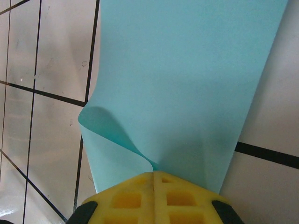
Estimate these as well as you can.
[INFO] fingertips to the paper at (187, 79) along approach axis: 15 mm
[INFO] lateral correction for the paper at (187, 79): Right
